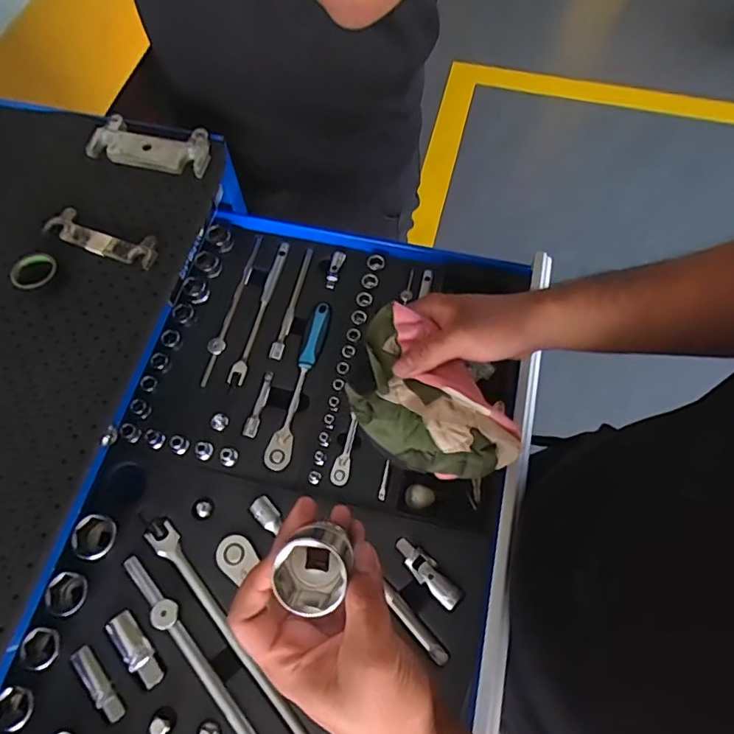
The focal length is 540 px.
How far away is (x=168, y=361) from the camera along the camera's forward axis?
571 millimetres

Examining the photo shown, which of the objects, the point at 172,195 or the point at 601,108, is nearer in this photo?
the point at 172,195

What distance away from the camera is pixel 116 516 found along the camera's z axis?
0.509 m

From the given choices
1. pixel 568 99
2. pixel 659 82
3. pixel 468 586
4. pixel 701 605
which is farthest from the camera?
pixel 659 82

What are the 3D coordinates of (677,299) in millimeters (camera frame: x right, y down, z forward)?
(227, -49, 394)

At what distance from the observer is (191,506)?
0.511 m

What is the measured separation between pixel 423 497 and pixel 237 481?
179 millimetres

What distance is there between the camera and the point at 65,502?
435mm

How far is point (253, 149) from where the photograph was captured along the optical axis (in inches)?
26.68

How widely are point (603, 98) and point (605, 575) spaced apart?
2.098 metres

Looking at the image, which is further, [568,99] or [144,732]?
[568,99]

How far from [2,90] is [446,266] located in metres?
0.864

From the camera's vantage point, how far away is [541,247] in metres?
2.755

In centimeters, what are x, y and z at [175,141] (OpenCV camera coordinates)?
(-20.6, -24.1, 57.7)

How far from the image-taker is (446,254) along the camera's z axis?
23.90 inches

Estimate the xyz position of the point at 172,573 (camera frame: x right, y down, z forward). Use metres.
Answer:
(-0.176, 0.186, 0.485)

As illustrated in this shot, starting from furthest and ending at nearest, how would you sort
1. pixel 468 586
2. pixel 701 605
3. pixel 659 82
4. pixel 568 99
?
pixel 659 82
pixel 568 99
pixel 468 586
pixel 701 605

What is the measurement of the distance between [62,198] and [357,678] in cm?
53.9

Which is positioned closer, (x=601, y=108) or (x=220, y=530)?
(x=220, y=530)

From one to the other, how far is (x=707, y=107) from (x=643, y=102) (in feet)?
0.868

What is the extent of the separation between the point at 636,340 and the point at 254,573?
0.330m

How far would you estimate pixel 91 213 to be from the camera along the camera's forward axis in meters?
0.559

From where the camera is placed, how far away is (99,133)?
1.939ft
